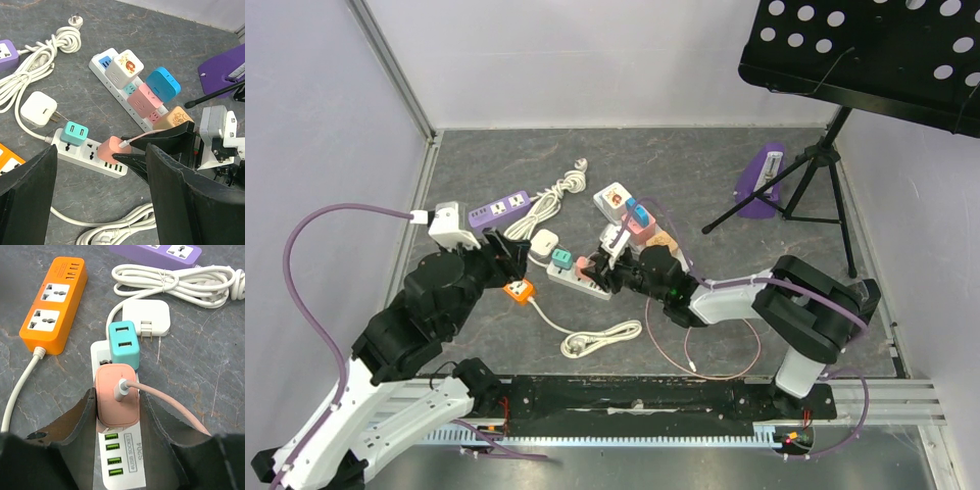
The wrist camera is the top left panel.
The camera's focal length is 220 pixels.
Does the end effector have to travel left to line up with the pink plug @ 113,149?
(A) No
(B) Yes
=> A
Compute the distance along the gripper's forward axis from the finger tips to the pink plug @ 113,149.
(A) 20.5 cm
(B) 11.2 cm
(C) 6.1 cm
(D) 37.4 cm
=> B
